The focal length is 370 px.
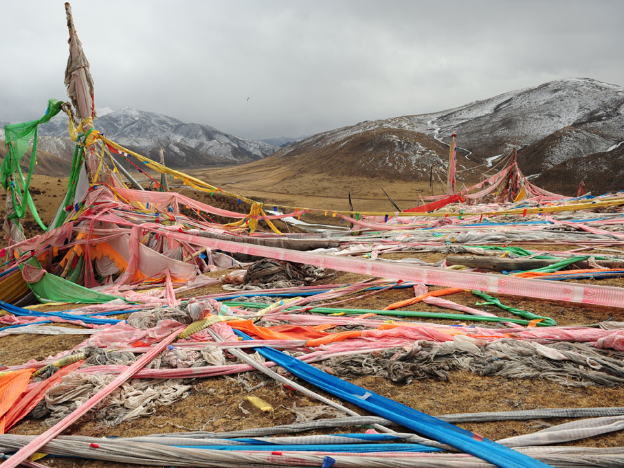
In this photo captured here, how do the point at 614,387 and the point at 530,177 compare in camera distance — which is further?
the point at 530,177

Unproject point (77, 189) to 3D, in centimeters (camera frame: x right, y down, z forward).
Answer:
(-523, -100, 797)

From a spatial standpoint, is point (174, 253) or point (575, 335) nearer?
point (575, 335)

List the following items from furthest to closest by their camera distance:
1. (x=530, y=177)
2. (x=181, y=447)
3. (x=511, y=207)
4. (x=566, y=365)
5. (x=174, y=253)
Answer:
(x=530, y=177), (x=511, y=207), (x=174, y=253), (x=566, y=365), (x=181, y=447)

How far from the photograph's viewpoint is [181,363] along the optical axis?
2947 mm

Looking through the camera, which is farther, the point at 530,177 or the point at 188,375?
the point at 530,177

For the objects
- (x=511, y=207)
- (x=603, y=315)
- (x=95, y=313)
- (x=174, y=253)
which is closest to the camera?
(x=603, y=315)

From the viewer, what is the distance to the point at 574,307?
374 cm

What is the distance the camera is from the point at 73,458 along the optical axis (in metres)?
2.10

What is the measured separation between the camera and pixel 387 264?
4.22 meters

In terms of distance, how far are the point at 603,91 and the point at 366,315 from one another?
311 feet

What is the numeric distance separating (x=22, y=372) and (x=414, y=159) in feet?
185

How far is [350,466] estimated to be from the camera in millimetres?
1835

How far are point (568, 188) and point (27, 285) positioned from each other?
128ft

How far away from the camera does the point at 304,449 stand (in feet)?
6.44

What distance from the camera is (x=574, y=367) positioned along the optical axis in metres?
2.58

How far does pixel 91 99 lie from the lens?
8.18 m

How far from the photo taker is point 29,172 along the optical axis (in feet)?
25.0

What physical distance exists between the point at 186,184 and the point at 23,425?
21.3 ft

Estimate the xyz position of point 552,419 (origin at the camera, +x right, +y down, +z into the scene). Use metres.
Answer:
(1.36, 1.05, 2.10)

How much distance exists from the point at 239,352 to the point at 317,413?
0.99 meters

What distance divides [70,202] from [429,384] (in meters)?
8.51

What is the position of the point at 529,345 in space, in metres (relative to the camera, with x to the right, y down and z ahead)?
(1.66, 0.85, 2.85)
